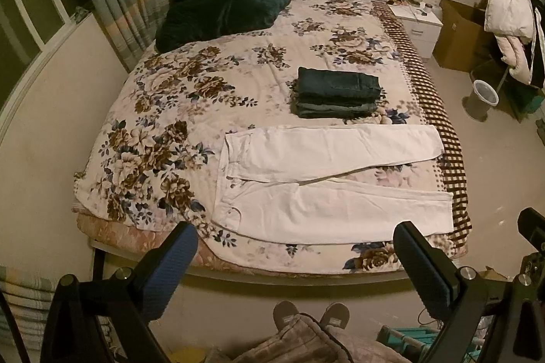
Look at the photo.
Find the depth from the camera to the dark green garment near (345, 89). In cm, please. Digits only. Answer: 89.8
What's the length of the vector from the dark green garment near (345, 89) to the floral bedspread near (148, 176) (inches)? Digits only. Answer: 34.7
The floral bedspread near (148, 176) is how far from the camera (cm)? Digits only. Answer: 84.6
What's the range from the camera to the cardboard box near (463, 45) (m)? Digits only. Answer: 1.581
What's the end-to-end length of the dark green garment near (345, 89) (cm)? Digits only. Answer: 33.5
